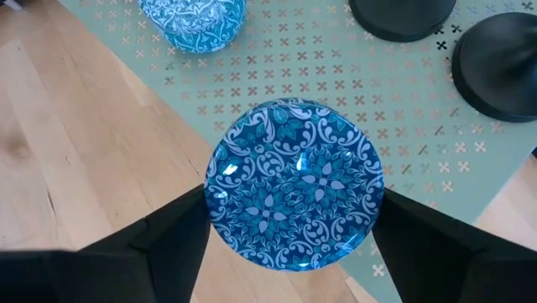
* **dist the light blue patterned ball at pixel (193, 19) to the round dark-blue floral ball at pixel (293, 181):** 12.3cm
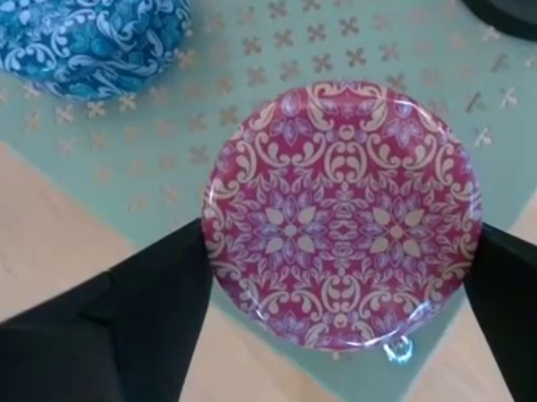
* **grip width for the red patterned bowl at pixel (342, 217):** 5.9cm
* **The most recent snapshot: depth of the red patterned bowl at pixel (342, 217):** 9.1cm
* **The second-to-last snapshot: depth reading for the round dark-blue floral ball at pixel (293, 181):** 9.0cm
